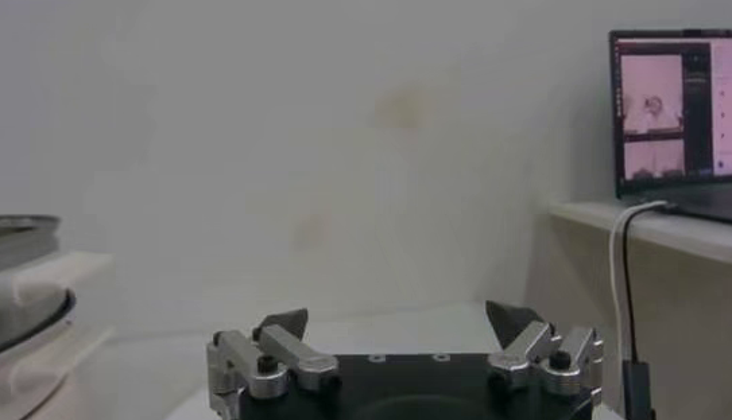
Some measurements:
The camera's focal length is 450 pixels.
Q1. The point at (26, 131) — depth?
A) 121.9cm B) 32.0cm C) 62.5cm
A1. C)

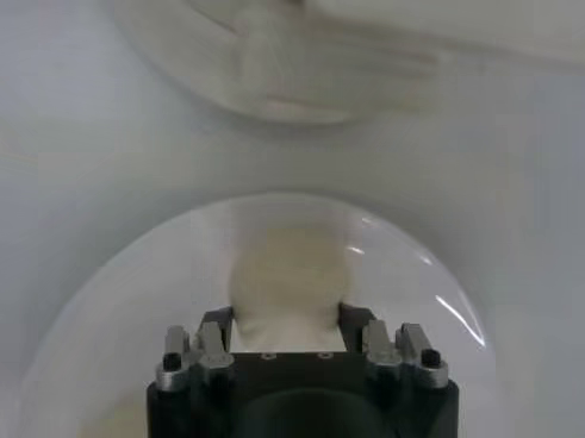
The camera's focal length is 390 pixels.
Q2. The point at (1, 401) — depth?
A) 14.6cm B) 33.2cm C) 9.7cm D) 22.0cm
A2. D)

